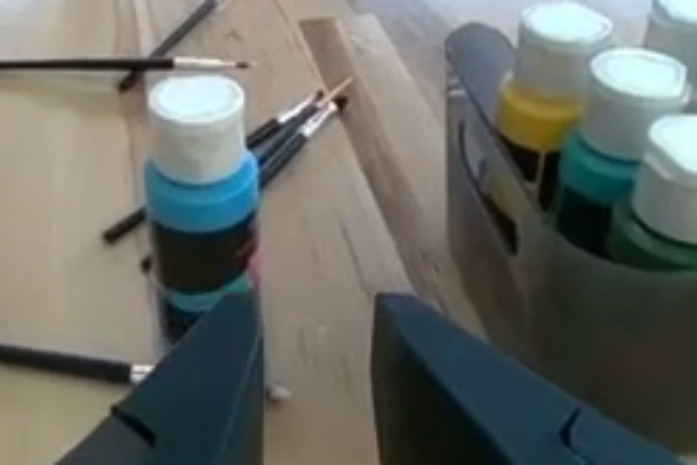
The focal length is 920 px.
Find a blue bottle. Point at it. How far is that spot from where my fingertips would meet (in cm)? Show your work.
Where the fingertips would meet: at (330, 324), depth ≈ 10.9 cm
Blue bottle: at (202, 180), depth ≈ 25.8 cm
Ahead = object depth − fingertip depth = 25.8 − 10.9 = 14.9 cm
Right of the fingertips ≈ -2.1 cm
Down from the fingertips ≈ -1.5 cm
Distance = √(ahead² + right² + down²) = √(14.9² + (-2.1)² + (-1.5)²) = 15.1 cm
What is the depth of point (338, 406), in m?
0.29
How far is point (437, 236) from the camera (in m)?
0.36
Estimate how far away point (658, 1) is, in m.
0.29
